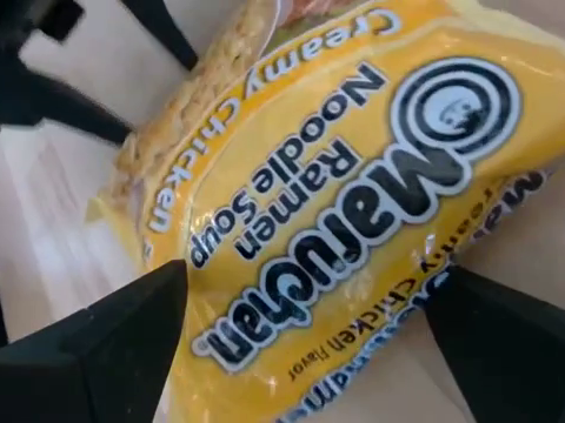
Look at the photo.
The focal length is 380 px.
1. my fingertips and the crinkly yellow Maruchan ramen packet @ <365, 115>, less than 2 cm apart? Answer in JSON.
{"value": false}
